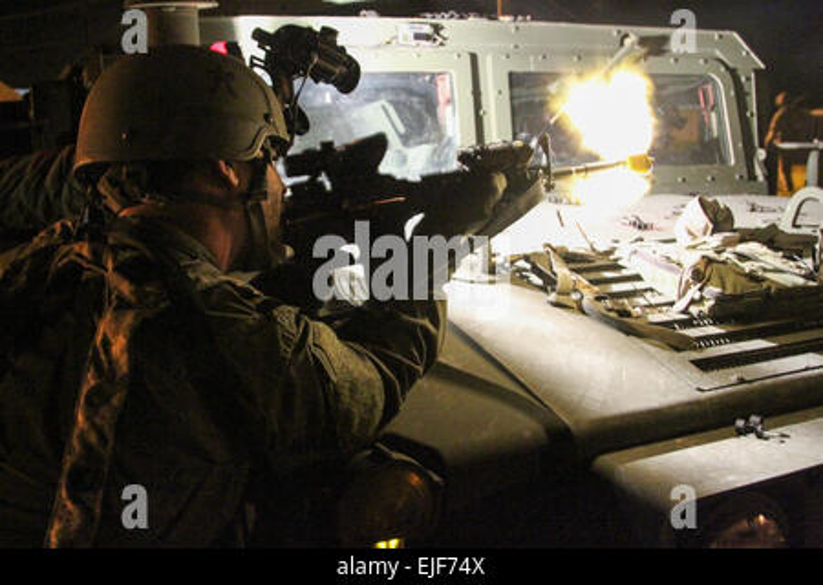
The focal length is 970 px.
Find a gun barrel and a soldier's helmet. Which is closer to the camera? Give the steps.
Gun barrel: pixel (604, 165), depth: about 182.1 cm
Soldier's helmet: pixel (178, 110), depth: about 127.2 cm
Depths: 127.2 < 182.1
Closer to the camera: soldier's helmet
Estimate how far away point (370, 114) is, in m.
2.217
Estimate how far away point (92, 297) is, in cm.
117.4
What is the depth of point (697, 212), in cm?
191.0
